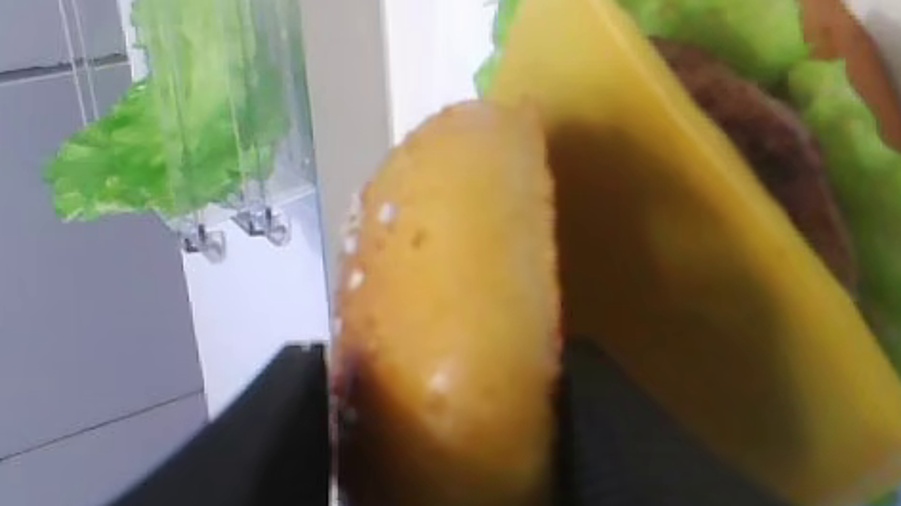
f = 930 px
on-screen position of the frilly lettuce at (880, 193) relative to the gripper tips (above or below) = above
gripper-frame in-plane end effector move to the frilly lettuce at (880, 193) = right by 0.07 meters; up by 0.02 meters
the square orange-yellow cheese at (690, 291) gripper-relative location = right by 0.04 meters; up by 0.01 meters; forward by 0.02 meters
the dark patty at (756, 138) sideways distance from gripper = right by 0.05 meters
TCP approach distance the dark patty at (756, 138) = 0.03 meters
